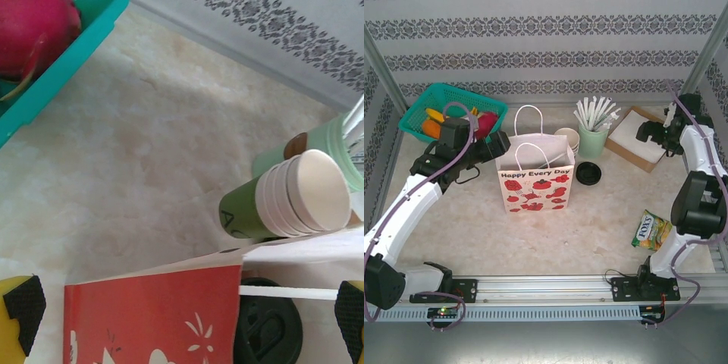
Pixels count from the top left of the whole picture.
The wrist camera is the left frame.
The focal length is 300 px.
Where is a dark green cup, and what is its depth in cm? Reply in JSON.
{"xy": [242, 216], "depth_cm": 36.1}
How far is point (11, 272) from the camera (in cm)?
27.7
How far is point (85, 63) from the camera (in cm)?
37.8
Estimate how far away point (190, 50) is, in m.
0.484
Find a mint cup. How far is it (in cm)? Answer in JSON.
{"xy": [322, 140], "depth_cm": 38.1}
